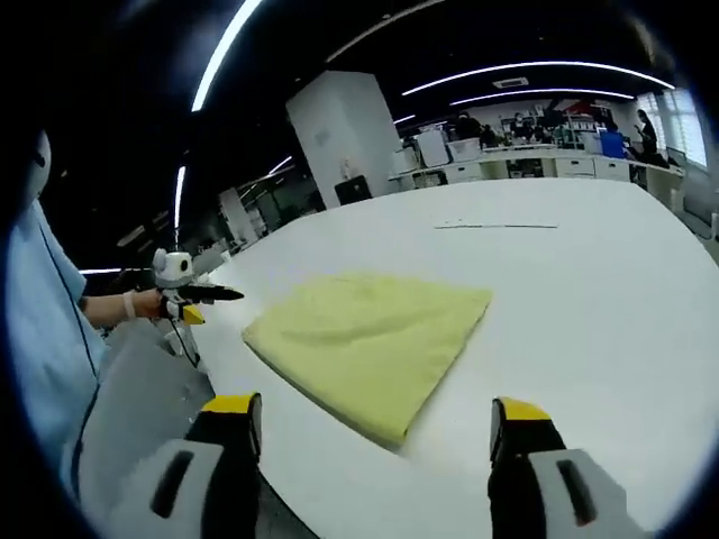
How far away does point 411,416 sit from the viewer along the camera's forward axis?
0.568ft

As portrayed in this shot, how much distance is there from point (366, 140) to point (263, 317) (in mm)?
2879

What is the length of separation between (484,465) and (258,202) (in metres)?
6.103

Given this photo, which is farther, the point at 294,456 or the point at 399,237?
the point at 399,237

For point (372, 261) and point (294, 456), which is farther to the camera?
point (372, 261)

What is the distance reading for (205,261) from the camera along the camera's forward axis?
2.034 metres

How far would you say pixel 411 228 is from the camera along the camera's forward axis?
1.974ft

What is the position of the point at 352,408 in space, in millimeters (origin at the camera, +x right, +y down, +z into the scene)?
(-19, 114, 203)

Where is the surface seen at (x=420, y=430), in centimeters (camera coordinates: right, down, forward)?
(3.9, 11.6, 16.3)

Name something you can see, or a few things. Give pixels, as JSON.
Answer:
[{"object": "light-blue sleeve", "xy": [45, 326]}]

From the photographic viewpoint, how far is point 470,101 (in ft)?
13.104

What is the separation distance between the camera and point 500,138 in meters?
4.092

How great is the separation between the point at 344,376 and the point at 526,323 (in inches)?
8.16

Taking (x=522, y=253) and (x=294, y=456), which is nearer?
(x=294, y=456)

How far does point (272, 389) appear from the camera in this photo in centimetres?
26.0

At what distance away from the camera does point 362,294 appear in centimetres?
37.7

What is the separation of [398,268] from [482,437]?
1.065 ft

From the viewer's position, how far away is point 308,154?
2982mm
